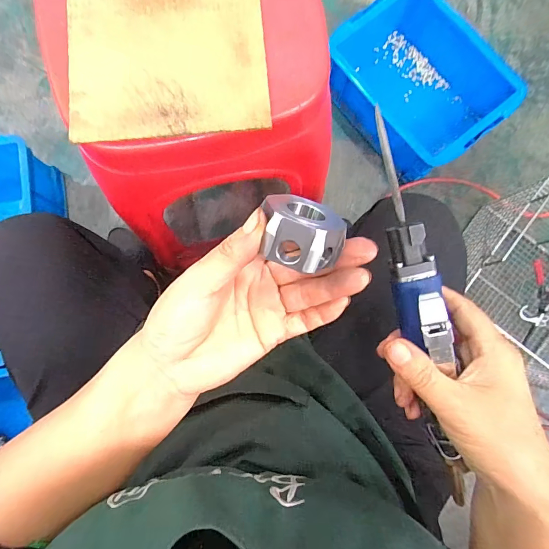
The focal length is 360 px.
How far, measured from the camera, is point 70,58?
0.362 meters

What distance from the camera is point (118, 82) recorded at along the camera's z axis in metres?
0.362

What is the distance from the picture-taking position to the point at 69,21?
1.202 feet

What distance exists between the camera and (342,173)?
86.2 centimetres

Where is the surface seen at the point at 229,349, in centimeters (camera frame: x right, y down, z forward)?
(-2.8, 4.6, 22.3)

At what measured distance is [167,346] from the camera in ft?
0.665

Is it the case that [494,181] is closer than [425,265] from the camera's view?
No

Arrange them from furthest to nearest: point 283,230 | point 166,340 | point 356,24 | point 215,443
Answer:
point 356,24, point 215,443, point 166,340, point 283,230

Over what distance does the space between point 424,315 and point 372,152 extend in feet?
2.519

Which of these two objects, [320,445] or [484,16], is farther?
[484,16]

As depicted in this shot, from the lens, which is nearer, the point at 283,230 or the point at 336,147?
the point at 283,230

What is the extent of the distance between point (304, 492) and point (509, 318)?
2.731 feet

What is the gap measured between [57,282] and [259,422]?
0.283 m

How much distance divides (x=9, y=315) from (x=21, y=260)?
6.0 centimetres

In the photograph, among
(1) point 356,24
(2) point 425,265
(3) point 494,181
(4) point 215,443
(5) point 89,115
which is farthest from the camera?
(3) point 494,181

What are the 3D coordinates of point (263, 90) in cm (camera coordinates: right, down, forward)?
(-1.1, -18.6, 36.5)

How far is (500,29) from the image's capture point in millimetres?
968

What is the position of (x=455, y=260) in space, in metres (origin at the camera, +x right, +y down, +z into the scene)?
(0.197, -0.015, 0.403)

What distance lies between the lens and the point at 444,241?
1.329 ft

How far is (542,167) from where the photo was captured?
3.023 ft

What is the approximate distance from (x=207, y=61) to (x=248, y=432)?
1.206ft

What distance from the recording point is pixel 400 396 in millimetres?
262

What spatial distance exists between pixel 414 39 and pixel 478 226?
1.658 feet
